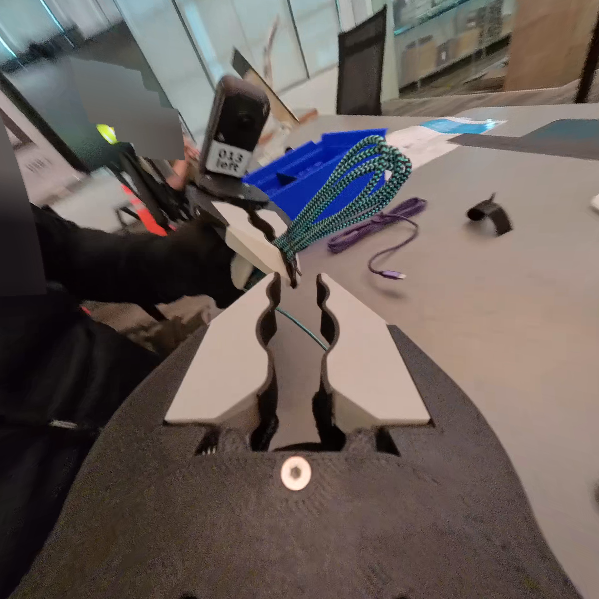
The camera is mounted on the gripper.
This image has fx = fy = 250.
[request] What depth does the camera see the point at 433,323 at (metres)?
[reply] roughly 0.246 m
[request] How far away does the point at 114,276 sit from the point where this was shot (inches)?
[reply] roughly 12.8 in
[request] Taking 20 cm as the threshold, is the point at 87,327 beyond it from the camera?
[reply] yes
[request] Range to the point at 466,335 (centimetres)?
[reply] roughly 22.6 cm
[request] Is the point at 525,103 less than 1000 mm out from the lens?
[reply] no
